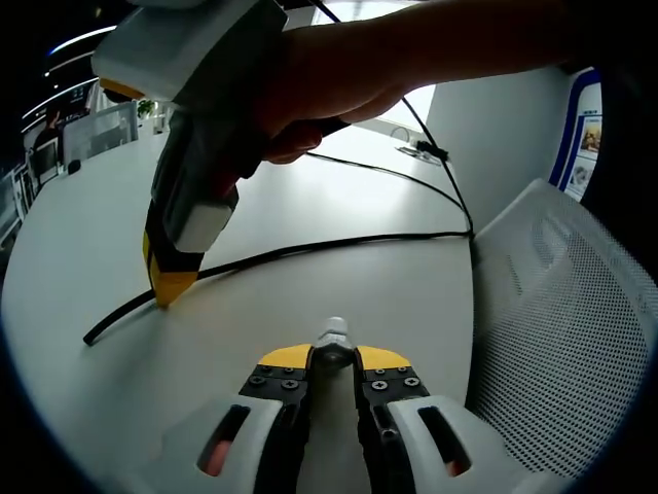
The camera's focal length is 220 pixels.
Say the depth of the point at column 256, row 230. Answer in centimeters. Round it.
About 21 centimeters from the camera.
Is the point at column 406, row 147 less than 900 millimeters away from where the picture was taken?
no
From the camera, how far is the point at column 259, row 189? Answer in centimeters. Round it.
29 centimeters or so.
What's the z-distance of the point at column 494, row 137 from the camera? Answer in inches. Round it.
The point at column 494, row 137 sits about 63 inches away.
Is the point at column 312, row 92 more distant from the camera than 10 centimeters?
no
